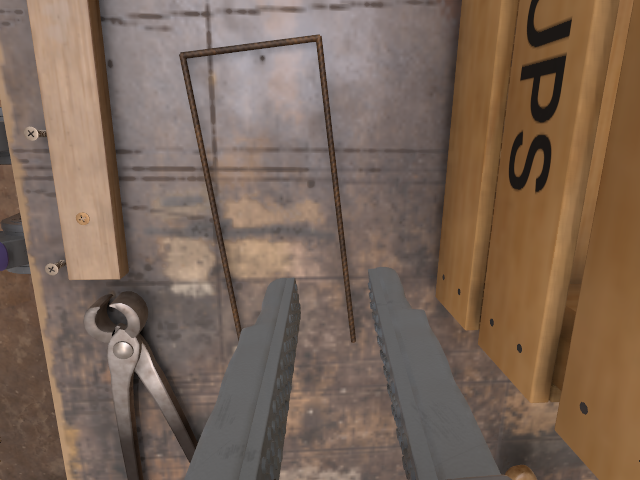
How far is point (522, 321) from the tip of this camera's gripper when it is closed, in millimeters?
90

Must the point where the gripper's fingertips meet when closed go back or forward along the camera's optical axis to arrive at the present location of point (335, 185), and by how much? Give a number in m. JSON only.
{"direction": "forward", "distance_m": 0.119}

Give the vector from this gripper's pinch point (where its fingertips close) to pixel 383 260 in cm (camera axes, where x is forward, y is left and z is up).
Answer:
(13.9, -4.2, 0.6)

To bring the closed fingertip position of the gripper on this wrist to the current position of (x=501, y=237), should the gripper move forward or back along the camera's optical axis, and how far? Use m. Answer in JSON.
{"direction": "forward", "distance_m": 0.037}

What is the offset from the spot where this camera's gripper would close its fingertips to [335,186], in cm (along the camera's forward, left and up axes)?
(11.9, -0.5, 5.8)

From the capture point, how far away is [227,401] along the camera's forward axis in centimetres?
9.7

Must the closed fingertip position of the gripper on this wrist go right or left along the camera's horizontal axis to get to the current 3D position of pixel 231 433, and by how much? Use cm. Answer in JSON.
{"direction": "left", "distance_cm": 2.4}

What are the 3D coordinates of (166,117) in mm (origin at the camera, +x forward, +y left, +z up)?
(269, 101, 80)

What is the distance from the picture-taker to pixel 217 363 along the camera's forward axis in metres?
0.32

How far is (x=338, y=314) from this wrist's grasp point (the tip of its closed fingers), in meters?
0.15

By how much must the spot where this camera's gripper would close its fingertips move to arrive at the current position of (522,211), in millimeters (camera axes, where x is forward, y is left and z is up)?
(18, -86, 34)

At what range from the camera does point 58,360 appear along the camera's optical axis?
307 mm

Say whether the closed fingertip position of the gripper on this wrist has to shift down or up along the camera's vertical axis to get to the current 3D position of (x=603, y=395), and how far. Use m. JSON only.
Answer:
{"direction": "down", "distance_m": 0.031}

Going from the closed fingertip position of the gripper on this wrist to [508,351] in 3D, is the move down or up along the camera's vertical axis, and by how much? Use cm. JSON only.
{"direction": "down", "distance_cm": 3.3}

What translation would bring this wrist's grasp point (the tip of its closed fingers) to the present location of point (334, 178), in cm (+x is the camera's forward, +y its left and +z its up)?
(11.7, -0.4, 6.4)

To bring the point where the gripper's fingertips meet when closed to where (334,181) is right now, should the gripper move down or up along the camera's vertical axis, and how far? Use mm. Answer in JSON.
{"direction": "up", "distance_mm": 62}

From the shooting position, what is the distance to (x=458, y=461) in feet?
0.24

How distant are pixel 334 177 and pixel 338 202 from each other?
0.058 ft
